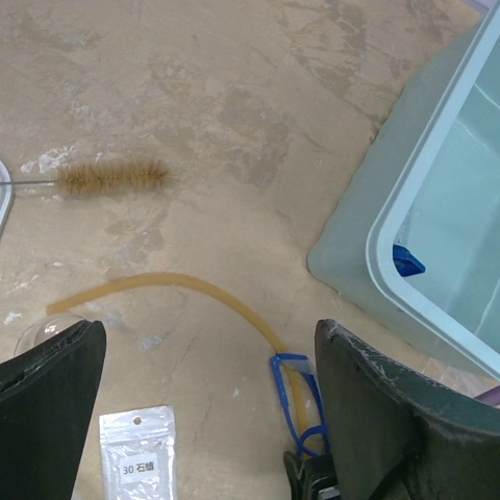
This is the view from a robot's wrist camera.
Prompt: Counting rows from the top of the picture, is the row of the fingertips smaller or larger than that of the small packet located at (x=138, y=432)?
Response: Smaller.

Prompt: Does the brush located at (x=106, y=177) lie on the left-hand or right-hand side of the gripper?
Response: Left.

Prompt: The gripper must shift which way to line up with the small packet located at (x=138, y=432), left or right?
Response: Left.

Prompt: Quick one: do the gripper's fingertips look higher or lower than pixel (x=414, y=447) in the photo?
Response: Higher.

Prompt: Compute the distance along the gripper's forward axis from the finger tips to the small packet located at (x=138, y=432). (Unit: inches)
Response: 2.1 in.

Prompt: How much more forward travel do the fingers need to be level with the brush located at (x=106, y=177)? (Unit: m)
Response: 0.195 m.

